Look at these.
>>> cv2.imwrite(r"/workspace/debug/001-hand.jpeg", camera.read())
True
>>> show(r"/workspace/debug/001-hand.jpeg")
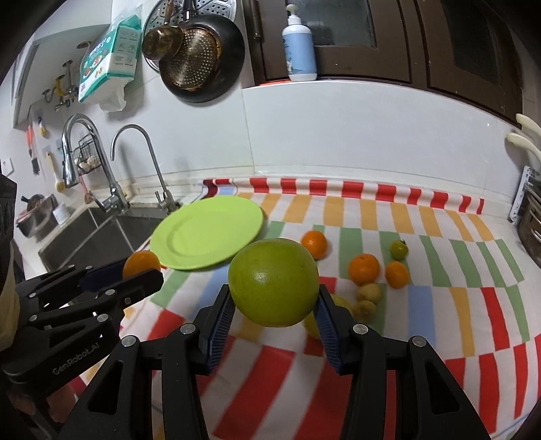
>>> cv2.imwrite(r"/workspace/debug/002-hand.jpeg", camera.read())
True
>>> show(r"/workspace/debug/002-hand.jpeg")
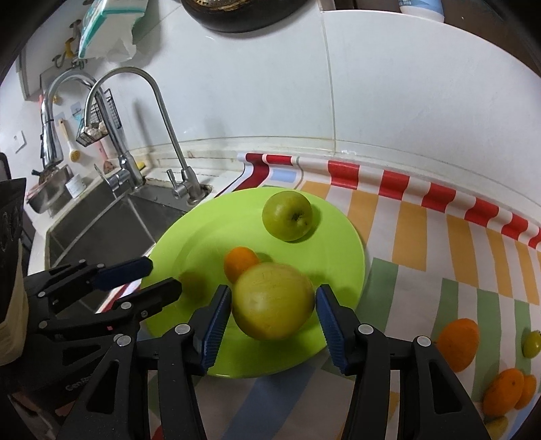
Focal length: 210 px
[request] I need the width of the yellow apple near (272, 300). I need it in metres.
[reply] 0.046 meters.
